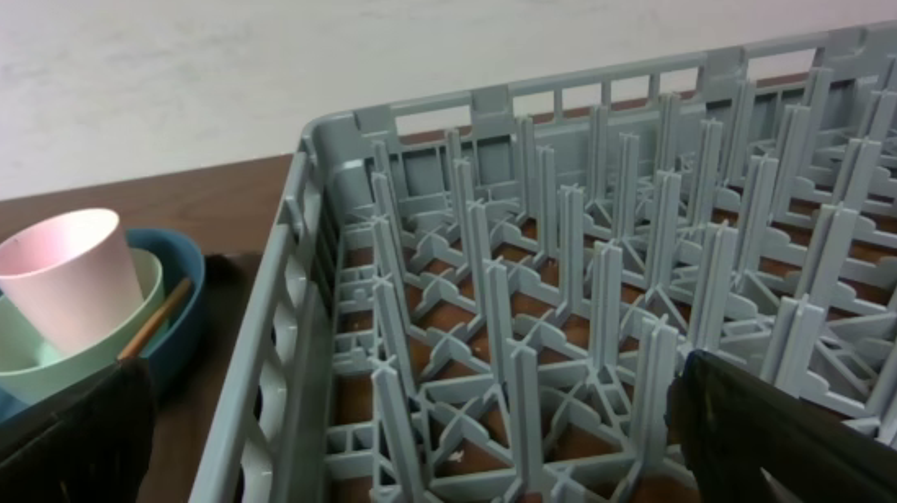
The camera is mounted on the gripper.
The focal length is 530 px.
To slip past the pink cup without contact, should the gripper travel along the left or right part of the frame? Return JSON. Answer: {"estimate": "right"}
Does hugging the right side of the frame give less or more clearance from the pink cup than hugging the left side? Return JSON. Answer: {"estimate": "more"}
